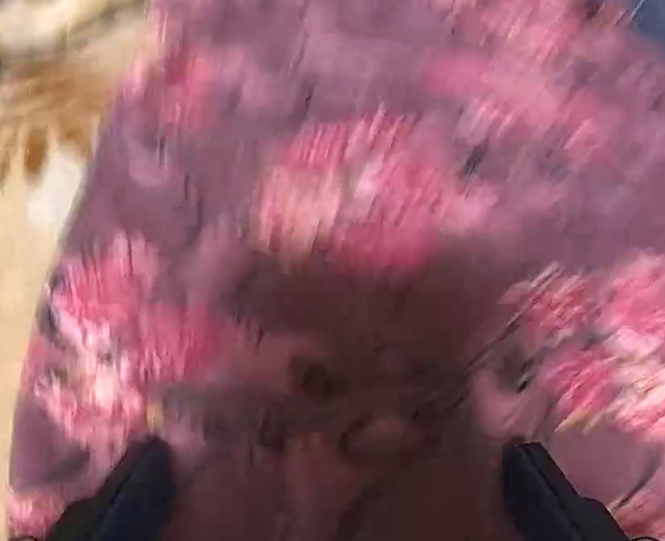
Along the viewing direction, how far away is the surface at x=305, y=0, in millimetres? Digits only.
192
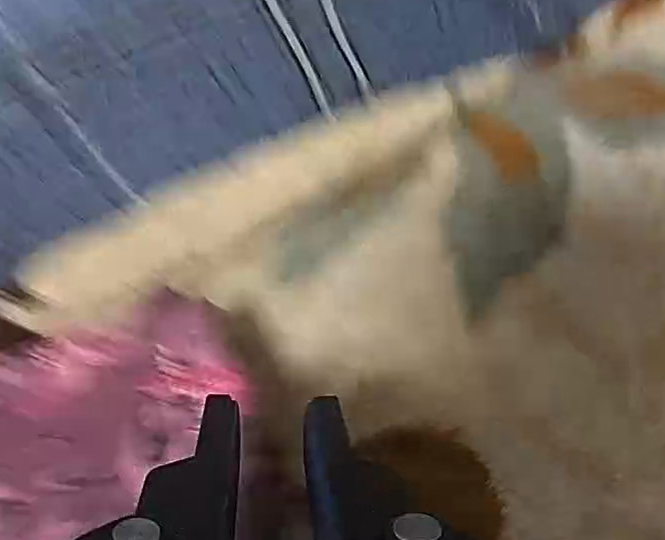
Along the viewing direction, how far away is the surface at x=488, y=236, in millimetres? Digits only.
157
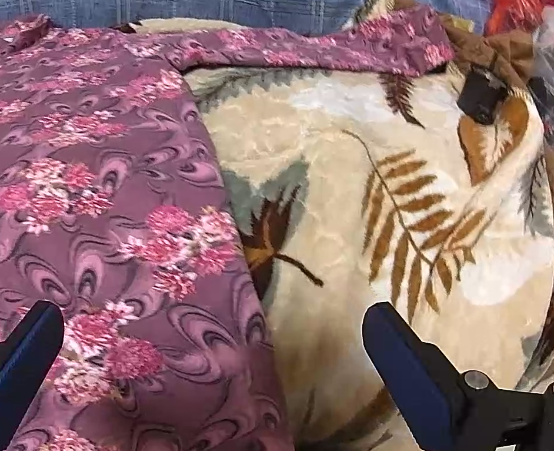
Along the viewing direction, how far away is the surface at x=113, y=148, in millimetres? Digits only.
211
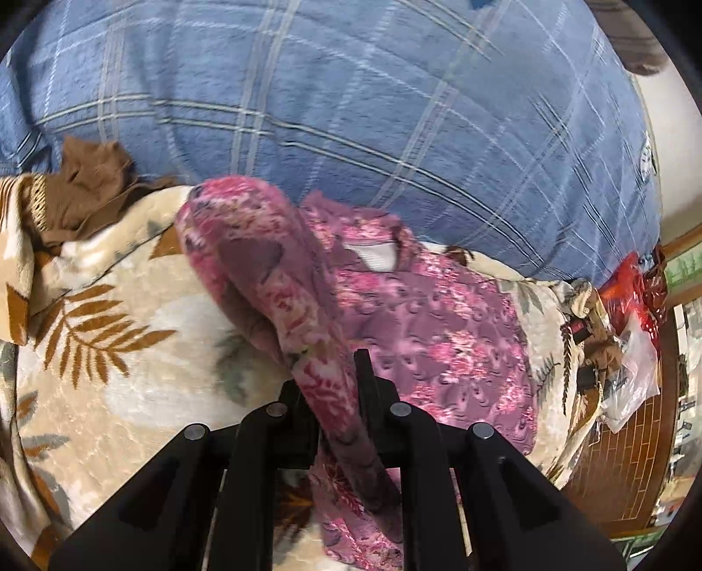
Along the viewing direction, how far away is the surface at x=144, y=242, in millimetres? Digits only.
197
